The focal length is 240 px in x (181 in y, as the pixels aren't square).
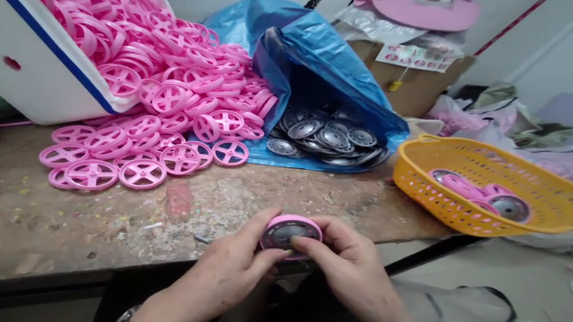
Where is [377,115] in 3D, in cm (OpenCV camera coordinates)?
(16.1, -11.2, 49.4)

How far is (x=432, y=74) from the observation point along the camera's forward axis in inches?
44.26

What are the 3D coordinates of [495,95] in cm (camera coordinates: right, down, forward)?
(119.9, -50.8, 171.1)

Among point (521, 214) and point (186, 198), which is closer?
point (186, 198)

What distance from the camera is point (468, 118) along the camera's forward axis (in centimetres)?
127.7

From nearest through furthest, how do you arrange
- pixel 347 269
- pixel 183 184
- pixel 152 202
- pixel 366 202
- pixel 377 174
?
pixel 347 269 < pixel 152 202 < pixel 183 184 < pixel 366 202 < pixel 377 174

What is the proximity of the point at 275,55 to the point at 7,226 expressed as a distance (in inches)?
19.35

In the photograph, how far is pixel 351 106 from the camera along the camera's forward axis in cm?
56.9

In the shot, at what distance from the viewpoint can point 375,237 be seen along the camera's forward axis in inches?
14.30

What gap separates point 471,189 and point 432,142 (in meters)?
0.119

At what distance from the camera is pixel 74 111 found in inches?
13.48

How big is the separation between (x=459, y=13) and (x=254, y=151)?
3.680 feet

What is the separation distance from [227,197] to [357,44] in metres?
1.041

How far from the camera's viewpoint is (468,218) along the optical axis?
1.194ft

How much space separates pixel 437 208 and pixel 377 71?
85.9cm

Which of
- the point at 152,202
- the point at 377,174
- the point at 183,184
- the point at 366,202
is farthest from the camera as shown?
the point at 377,174

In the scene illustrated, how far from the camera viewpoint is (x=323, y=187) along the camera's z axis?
42.8 cm

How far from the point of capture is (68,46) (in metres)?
0.274

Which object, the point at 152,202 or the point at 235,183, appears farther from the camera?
the point at 235,183

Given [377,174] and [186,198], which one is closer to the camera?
[186,198]

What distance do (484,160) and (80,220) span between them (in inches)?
26.66

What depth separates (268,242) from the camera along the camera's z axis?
0.254 m

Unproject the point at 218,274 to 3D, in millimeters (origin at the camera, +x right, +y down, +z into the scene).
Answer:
(-57, 127, 195)
